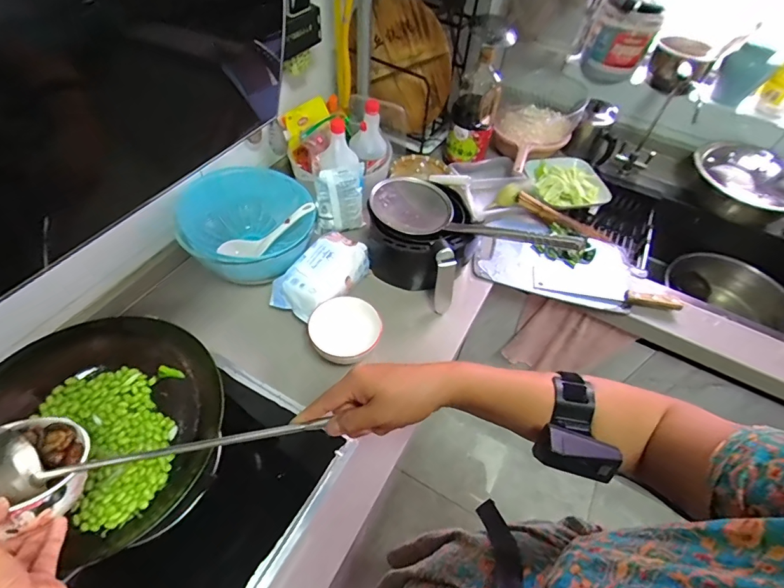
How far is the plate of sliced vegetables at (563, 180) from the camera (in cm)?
109.7
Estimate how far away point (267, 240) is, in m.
0.820
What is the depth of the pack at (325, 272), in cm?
80.7
